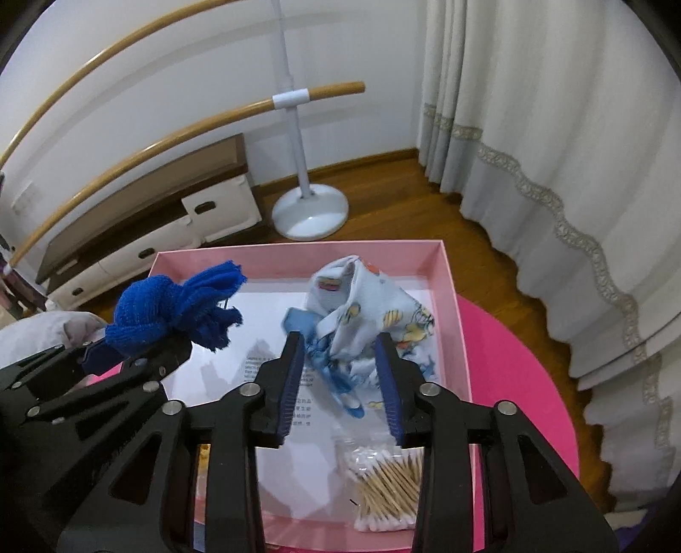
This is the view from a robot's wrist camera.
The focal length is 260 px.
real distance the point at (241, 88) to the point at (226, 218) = 0.670 meters
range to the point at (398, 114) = 1.325 meters
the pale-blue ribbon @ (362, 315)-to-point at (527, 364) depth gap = 0.029 meters
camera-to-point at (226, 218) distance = 1.240 meters
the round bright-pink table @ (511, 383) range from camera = 0.187 meters
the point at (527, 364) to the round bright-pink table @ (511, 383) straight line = 0.028 meters
